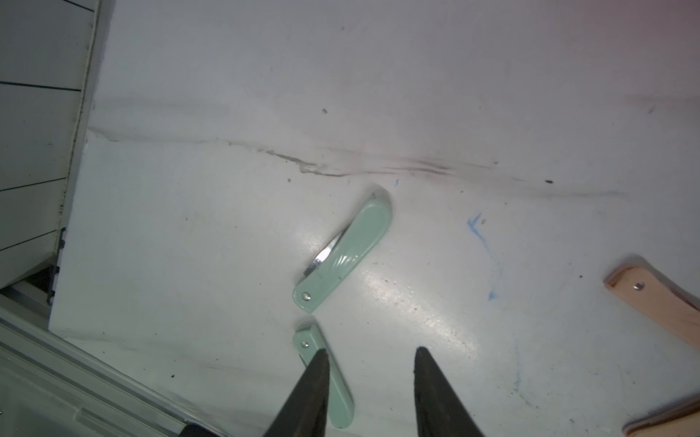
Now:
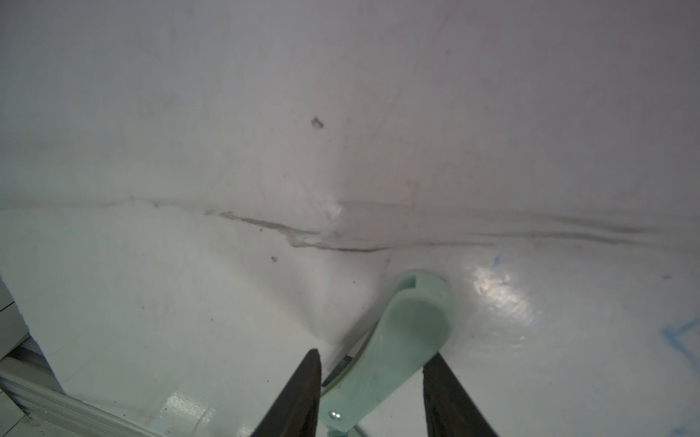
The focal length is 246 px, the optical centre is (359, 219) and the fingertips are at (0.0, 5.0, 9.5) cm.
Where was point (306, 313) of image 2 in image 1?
[299, 217]
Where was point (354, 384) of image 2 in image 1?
[328, 264]
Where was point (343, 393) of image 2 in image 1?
[318, 273]
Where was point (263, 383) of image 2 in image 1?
[249, 289]
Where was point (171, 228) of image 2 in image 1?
[233, 159]
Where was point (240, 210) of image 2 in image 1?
[278, 150]
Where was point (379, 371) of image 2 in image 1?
[346, 254]
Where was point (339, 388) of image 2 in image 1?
[317, 269]
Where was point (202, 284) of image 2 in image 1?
[239, 198]
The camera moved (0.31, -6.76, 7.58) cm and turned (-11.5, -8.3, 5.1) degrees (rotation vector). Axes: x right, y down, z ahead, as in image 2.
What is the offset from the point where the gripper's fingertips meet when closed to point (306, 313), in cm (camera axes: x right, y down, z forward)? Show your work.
Match in image 1: (299, 217)
Lens distortion: small
Corrected for the turn = (299, 217) rotated by (11.5, 8.3, -5.1) degrees = (333, 171)
Parallax in y = 171 - 313 = -142 px
Pixels from centre = 171 - 219 = -48 px
Depth = (focal length * move down - pixels from centre * move ahead) / parallax = (246 * (-6.76) - (-48) * 7.58) / (-142) = (-1662.96 - (-363.84)) / (-142) = -1299.12 / (-142) = 9.1 cm
Right of the camera ≈ -2.0 cm
Down from the camera ≈ 3.3 cm
Offset = (right, down, depth) - fingertips = (-2.0, 3.3, 9.1) - (0.0, 5.0, 9.5) = (-2.0, -1.7, -0.4) cm
If I closed now, would that point be between the fingertips? maybe
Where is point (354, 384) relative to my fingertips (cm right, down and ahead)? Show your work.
Match in image 1: (328, 264)
Lens distortion: small
Corrected for the turn = (328, 264) rotated by (11.5, 8.3, -5.1) degrees = (366, 215)
Parallax in y = 215 - 384 = -169 px
Pixels from centre = 215 - 219 = -4 px
Depth = (focal length * move down - pixels from centre * move ahead) / parallax = (246 * (-6.76) - (-4) * 7.58) / (-169) = (-1662.96 - (-30.32)) / (-169) = -1632.64 / (-169) = 9.7 cm
Right of the camera ≈ -0.2 cm
Down from the camera ≈ 6.1 cm
Offset = (right, down, depth) - fingertips = (-0.2, 6.1, 9.7) - (0.0, 5.0, 9.5) = (-0.2, 1.1, 0.2) cm
If I closed now, would that point be between the fingertips? yes
